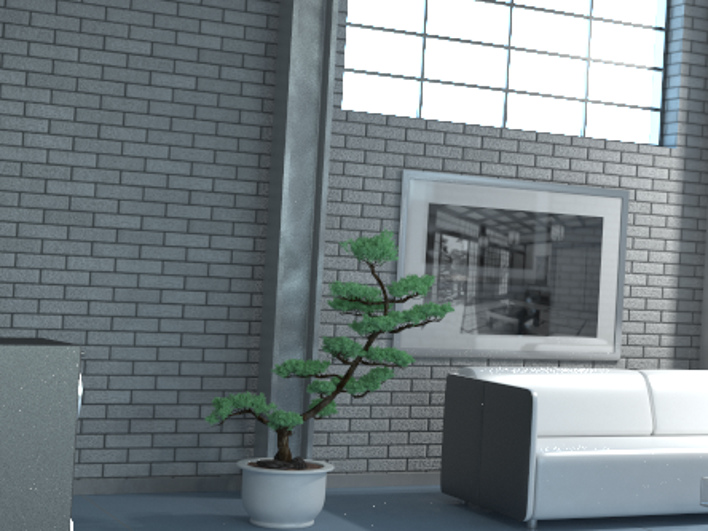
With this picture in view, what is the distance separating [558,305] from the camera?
8.10 m

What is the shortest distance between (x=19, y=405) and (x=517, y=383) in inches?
204

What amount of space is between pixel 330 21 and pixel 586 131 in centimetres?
195

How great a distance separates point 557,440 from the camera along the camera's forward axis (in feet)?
22.8

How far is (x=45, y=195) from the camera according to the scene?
695cm

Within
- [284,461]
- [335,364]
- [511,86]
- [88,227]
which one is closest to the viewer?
[284,461]

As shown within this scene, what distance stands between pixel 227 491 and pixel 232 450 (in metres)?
0.21

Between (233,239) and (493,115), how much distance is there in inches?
70.6

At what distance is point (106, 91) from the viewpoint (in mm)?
7047

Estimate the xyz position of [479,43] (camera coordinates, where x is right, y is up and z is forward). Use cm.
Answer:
(72, 127, 807)

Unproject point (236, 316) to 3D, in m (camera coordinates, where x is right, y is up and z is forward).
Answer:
(-0.59, -0.26, 7.34)

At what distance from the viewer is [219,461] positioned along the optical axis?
7323mm

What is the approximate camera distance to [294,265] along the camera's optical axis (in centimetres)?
723

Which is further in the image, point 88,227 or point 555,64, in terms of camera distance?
point 555,64

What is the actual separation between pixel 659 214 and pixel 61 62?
3.60 metres

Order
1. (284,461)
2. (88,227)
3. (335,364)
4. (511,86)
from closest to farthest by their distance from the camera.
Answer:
(284,461), (88,227), (335,364), (511,86)

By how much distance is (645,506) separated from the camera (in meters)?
6.72

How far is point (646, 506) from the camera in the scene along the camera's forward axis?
6.72m

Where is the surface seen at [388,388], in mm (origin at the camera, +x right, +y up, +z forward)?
(189, -665, 7692)

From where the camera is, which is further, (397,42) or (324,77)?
(397,42)

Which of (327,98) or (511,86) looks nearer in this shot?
(327,98)

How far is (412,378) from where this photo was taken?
775 centimetres

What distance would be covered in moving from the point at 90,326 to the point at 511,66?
2863 millimetres
